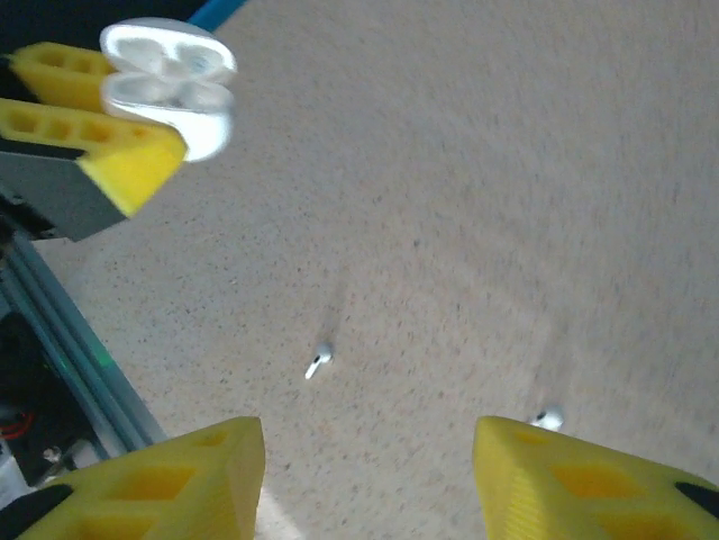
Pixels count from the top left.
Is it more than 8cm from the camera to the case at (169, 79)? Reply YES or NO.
YES

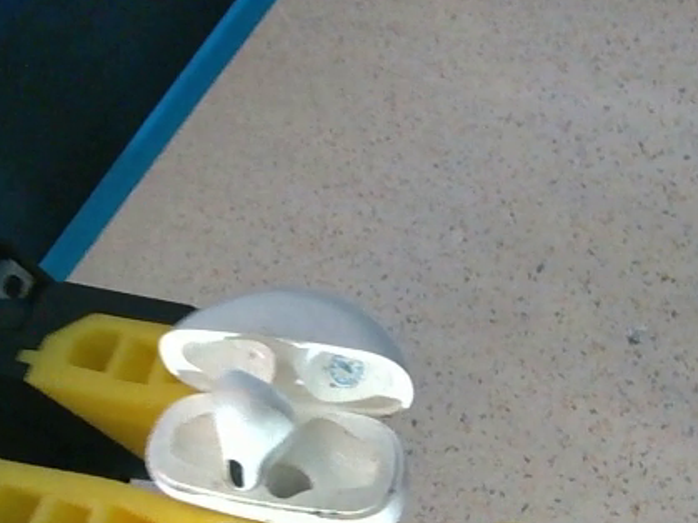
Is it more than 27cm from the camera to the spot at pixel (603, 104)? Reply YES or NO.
YES

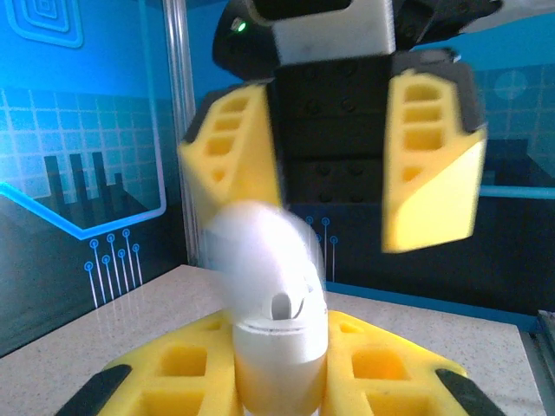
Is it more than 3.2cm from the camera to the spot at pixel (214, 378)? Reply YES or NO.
YES

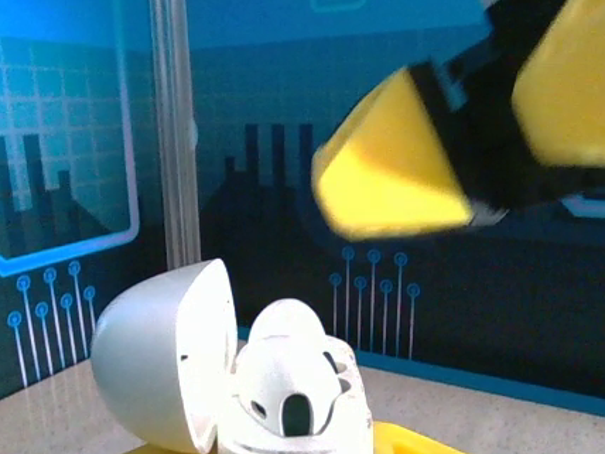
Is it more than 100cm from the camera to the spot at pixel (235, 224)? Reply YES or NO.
NO

